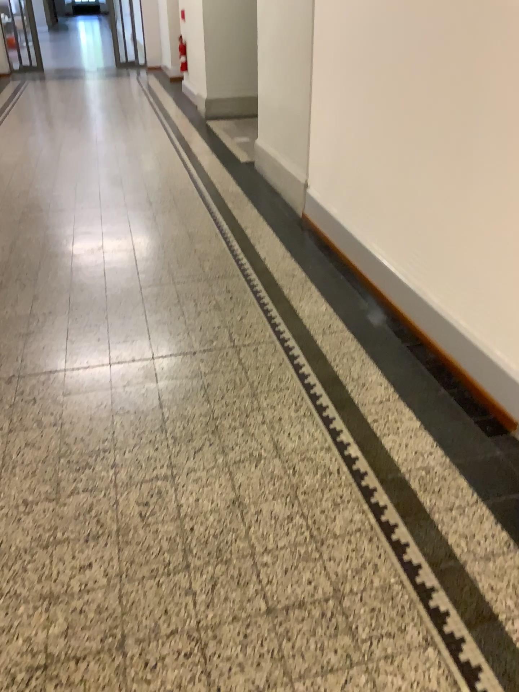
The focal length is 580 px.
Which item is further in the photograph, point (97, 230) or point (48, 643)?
point (97, 230)

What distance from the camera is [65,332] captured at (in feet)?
9.80

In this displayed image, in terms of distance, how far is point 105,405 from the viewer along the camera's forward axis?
2453 mm

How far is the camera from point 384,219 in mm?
3203

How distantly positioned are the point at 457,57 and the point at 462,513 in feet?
5.85

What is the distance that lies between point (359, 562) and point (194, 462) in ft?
2.31

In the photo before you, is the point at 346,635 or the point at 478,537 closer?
the point at 346,635

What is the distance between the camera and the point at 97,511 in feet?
6.40

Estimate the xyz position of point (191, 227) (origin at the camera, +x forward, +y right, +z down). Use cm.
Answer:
(431, -50, -83)

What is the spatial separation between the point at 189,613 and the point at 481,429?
134 centimetres

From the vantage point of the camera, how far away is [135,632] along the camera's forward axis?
5.17 ft

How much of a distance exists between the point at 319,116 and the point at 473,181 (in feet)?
6.14

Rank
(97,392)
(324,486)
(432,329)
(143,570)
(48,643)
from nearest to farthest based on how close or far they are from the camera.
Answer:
(48,643) → (143,570) → (324,486) → (97,392) → (432,329)

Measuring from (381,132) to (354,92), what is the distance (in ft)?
1.41

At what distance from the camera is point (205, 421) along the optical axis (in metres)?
2.35

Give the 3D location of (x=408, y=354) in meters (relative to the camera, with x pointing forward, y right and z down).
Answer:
(2.80, 0.73, 0.08)

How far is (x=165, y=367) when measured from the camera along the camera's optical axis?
106 inches

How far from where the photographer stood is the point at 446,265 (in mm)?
2627

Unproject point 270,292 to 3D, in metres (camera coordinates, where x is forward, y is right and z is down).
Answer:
(3.37, 0.07, -0.27)

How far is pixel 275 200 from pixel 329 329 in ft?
7.17

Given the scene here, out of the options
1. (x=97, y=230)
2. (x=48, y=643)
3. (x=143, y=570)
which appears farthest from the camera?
(x=97, y=230)

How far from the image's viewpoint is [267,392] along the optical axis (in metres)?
2.53

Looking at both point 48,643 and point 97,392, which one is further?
point 97,392
